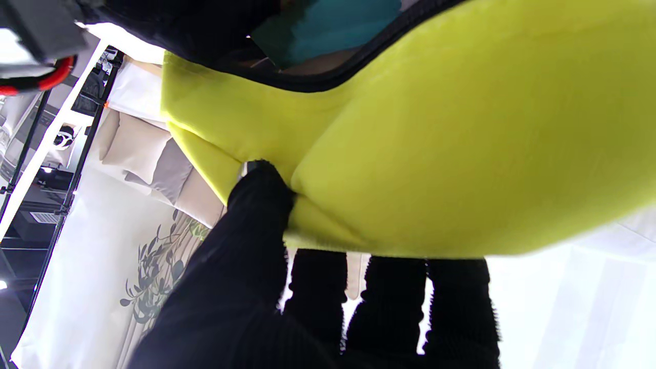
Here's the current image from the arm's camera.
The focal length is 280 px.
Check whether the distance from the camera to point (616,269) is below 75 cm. Yes.
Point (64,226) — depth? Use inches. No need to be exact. Point (64,226) sits about 36 in away.
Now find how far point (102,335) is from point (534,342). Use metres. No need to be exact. Close to 0.99 m.
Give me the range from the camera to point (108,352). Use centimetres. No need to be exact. 73 cm from the camera.
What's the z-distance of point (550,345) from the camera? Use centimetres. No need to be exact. It's about 41 cm away.
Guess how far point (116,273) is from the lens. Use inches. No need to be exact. Its depth is about 31 in.
